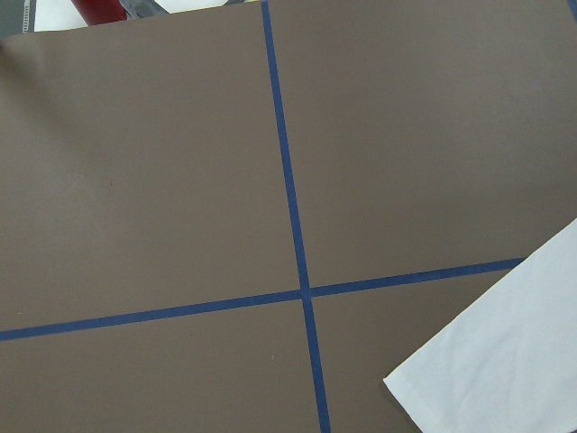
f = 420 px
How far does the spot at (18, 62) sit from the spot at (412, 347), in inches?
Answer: 24.0 in
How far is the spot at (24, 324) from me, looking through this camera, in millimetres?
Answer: 454 mm
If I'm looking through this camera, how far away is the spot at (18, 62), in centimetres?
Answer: 56.0 cm
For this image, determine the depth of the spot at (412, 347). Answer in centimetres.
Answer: 42.7 cm
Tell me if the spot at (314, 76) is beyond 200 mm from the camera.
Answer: yes
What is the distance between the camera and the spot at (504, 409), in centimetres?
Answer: 40.4 cm
